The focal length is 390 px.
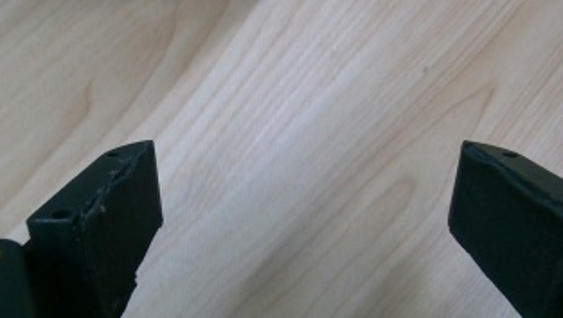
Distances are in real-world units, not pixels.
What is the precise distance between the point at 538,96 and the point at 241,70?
11.4 cm

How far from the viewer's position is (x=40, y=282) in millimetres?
69

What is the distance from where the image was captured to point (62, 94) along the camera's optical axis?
172 millimetres

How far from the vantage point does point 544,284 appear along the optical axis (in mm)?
73

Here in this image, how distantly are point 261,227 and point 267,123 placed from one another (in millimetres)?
42

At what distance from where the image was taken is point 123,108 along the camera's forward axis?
6.49 inches

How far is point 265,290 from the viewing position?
12.7 cm

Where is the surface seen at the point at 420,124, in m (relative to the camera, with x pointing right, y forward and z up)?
(0.051, 0.145, 0.013)

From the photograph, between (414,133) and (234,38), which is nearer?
(414,133)

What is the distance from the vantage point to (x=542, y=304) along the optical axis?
0.073m

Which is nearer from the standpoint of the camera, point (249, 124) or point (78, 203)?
point (78, 203)

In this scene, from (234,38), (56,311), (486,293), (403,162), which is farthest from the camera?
(234,38)

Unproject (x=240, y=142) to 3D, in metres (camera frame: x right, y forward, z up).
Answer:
(-0.016, 0.151, 0.006)

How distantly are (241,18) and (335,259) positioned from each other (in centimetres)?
11.4

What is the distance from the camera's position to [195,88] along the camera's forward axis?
164mm

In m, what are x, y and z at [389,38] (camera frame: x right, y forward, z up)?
(0.044, 0.163, 0.050)

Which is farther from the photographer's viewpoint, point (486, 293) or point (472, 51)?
point (472, 51)

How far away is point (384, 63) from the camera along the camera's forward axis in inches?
6.23

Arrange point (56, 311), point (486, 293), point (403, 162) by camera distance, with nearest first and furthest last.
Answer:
point (56, 311)
point (486, 293)
point (403, 162)

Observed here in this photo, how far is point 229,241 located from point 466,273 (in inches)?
3.08

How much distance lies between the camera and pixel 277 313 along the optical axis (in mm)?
123

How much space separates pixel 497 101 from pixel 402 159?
43 millimetres

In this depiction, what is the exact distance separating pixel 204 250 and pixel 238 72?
0.246 ft
